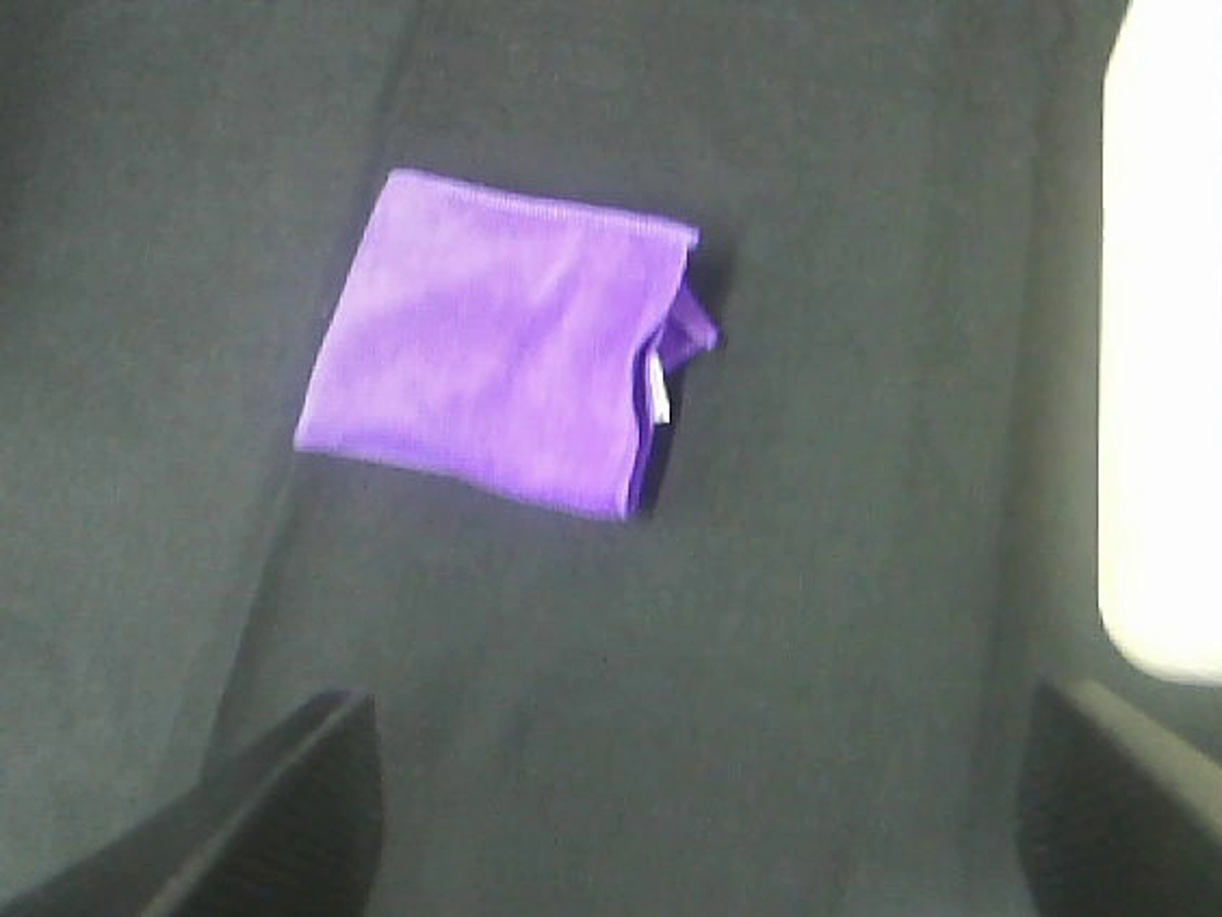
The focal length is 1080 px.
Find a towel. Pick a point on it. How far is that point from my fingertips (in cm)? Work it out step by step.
Where the fingertips would meet: at (695, 764), depth ≈ 12.0 cm
Towel: at (508, 330), depth ≈ 51.2 cm
Forward = object depth − fingertip depth = 51.2 − 12.0 = 39.2 cm
Right of the fingertips ≈ -8.8 cm
Down from the fingertips ≈ -10.3 cm
Straight-line distance = √(forward² + right² + down²) = √(39.2² + (-8.8)² + (-10.3)²) = 41.5 cm
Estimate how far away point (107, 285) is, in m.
0.556
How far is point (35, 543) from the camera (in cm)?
53.2
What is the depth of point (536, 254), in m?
0.513
